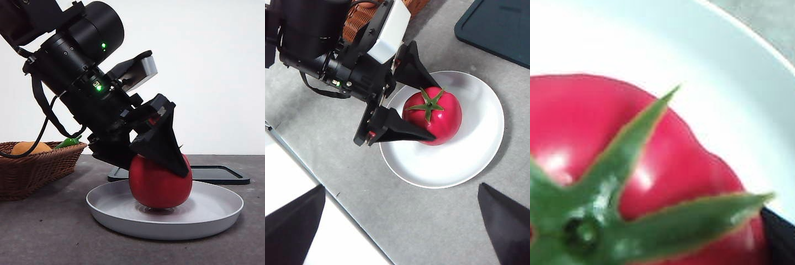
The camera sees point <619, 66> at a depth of 18.9 centimeters.
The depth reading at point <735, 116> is 19.5 centimeters.
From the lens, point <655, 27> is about 19.1 centimeters away.
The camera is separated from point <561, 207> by 10.1 centimeters.
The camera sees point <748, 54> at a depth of 19.3 centimeters.
